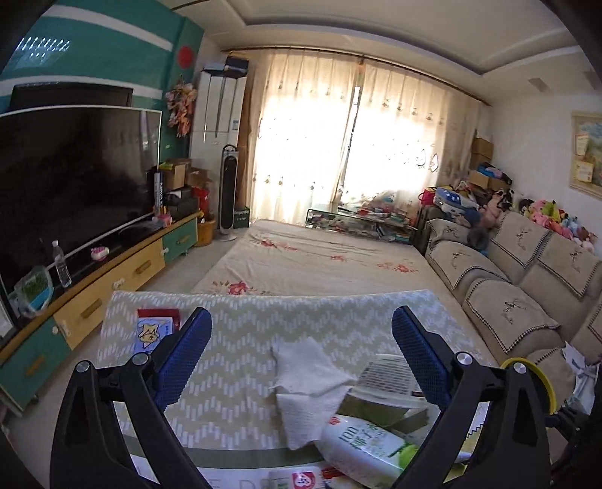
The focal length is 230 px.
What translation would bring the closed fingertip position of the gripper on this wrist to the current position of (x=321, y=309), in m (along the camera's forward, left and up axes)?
(0.239, -0.037, -0.066)

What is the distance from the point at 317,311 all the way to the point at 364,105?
104.83 inches

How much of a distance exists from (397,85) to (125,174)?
2892 millimetres

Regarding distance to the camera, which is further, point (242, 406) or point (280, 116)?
point (280, 116)

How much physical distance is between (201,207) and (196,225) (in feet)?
0.78

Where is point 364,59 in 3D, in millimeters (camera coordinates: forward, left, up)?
(1986, -777, 2222)

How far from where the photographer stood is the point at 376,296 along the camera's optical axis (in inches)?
16.44

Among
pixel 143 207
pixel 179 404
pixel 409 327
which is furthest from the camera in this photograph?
pixel 143 207

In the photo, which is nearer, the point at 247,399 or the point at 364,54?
the point at 247,399

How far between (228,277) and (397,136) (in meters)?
2.38

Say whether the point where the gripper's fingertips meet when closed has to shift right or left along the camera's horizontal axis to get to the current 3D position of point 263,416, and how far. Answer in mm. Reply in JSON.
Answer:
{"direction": "left", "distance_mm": 39}

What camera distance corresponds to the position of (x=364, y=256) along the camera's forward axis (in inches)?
77.10

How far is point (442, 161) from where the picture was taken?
7.729 feet

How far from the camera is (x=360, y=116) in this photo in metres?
2.30

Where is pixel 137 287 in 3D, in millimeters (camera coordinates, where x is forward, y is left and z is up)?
(1210, 1031, -251)

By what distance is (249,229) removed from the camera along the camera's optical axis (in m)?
2.21

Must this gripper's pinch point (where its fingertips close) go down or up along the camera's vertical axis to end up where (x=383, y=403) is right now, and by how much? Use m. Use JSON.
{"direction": "down", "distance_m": 0.116}

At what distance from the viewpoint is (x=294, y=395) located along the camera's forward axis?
211 mm

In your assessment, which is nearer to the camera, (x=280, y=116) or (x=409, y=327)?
(x=409, y=327)

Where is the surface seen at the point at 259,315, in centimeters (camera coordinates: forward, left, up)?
(33.8, 6.0, -10.2)

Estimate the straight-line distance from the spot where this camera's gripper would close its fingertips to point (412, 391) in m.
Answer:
0.16

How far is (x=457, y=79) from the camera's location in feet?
5.63

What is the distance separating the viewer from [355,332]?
35.1cm

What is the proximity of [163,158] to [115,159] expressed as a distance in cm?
77.7

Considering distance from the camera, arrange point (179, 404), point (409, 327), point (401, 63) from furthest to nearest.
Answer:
point (401, 63) > point (179, 404) > point (409, 327)

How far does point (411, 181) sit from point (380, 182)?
15.96 inches

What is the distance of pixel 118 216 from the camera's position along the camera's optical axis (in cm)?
124.9
